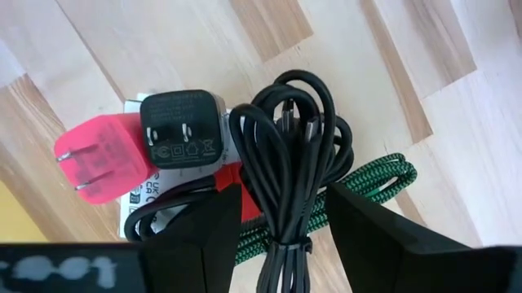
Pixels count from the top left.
**If the image were rotated a full 360 degrees, which side would the pink-red plug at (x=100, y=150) be on, right or left?**
Left.

**Making a two-panel strip of the pink-red plug and the black plug block at (x=180, y=114) arranged as they are in the photo, which panel goes on the right, the pink-red plug or the black plug block at (x=180, y=114)?**
The black plug block.

**Would rotating the camera to the right push the black plug block at (x=180, y=114) further from the centre of view?**
Yes.

